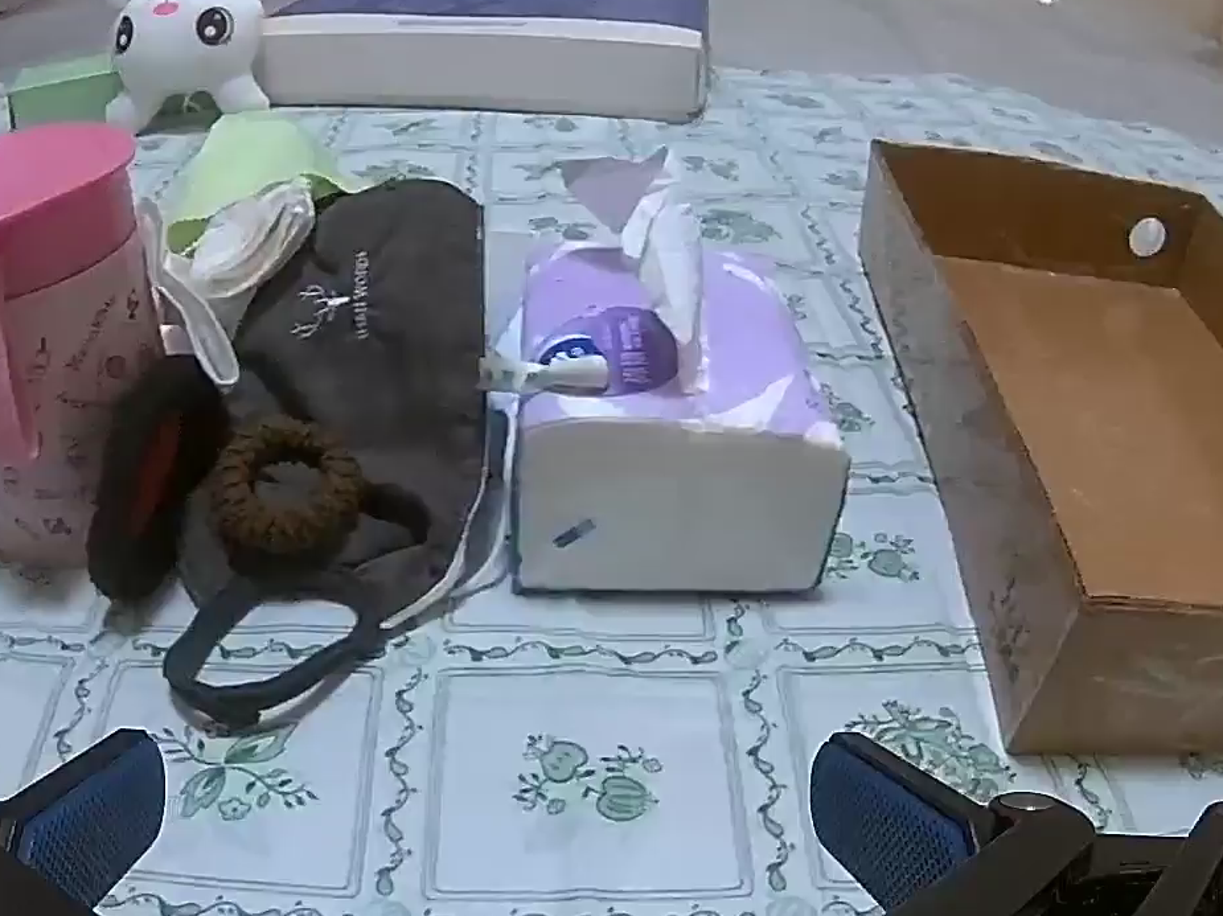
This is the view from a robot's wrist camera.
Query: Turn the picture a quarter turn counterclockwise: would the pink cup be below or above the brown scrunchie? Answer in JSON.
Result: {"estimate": "below"}
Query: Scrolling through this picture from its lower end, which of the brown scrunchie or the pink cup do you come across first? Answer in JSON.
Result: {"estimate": "the brown scrunchie"}
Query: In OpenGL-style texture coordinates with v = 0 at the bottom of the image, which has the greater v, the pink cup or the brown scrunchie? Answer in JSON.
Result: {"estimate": "the pink cup"}
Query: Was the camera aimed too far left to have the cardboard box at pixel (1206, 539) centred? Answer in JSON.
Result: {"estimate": "yes"}
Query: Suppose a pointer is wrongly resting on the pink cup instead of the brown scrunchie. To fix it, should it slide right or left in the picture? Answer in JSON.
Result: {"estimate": "right"}
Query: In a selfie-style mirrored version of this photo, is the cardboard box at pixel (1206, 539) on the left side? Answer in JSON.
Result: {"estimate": "yes"}
